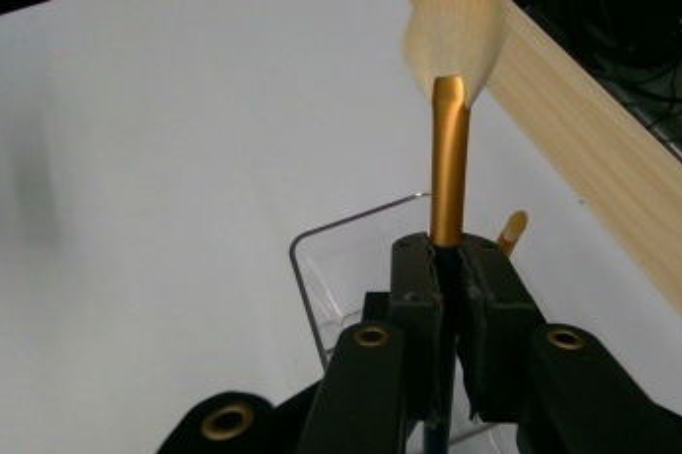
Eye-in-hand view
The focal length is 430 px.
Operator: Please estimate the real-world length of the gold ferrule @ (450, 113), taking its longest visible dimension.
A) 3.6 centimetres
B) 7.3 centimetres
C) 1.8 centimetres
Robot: A
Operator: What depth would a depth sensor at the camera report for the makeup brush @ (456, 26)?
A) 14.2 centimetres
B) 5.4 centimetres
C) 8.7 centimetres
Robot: C
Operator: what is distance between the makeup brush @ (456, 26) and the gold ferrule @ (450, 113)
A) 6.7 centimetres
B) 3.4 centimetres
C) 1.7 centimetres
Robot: C
